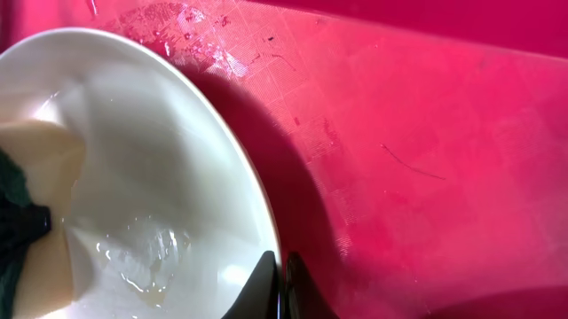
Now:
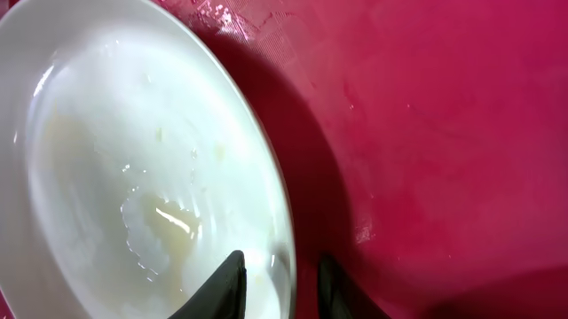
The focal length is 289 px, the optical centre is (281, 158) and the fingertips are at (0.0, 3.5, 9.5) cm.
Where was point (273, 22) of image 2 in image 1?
[261, 62]
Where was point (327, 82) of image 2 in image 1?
[310, 120]
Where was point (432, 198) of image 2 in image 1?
[403, 225]
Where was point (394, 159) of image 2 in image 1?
[369, 190]
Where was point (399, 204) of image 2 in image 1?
[373, 229]
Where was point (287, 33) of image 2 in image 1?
[274, 73]
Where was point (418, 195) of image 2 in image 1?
[390, 222]
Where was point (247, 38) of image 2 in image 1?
[235, 75]
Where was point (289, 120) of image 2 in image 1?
[273, 151]
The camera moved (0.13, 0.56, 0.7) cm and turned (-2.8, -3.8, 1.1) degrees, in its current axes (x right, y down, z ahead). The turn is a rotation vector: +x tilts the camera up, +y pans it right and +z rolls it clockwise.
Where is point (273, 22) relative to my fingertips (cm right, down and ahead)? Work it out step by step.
In image 1: (261, 62)
Lens distortion: small
Corrected for the turn = (261, 62) rotated by (2.8, 3.8, -1.1) degrees = (278, 47)
Shift in y = 47 - 22 = 25 px
Pixels from centre = 47 - 158 = -111 px
Depth = (focal length * move down - pixels from centre * move ahead) / shift = (289 * 0.56 - (-111) * 0.7) / 25 = (161.84 - (-77.7)) / 25 = 239.54 / 25 = 9.6 cm
Right of the camera = (x - centre x) * depth / focal length = (273 - 281) * 9.6 / 289 = -0.3 cm
Down from the camera = (y - centre y) * depth / focal length = (22 - 158) * 9.6 / 289 = -4.5 cm
Offset = (right, down, depth) - fingertips = (-0.3, -4.5, 9.6) - (0.0, 3.5, 9.5) = (-0.3, -8.0, 0.1) cm
Between the fingers? no
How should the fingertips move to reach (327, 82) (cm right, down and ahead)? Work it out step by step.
In image 1: (310, 120)
Lens distortion: small
Corrected for the turn = (310, 120) rotated by (2.8, 3.8, -1.1) degrees = (329, 104)
Shift in y = 104 - 82 = 22 px
Pixels from centre = 104 - 158 = -54 px
Depth = (focal length * move down - pixels from centre * move ahead) / shift = (289 * 0.56 - (-54) * 0.7) / 22 = (161.84 - (-37.8)) / 22 = 199.64 / 22 = 9.1 cm
Right of the camera = (x - centre x) * depth / focal length = (327 - 281) * 9.1 / 289 = 1.4 cm
Down from the camera = (y - centre y) * depth / focal length = (82 - 158) * 9.1 / 289 = -2.4 cm
Offset = (right, down, depth) - fingertips = (1.4, -2.4, 9.1) - (0.0, 3.5, 9.5) = (1.4, -5.9, -0.4) cm
Between the fingers? no
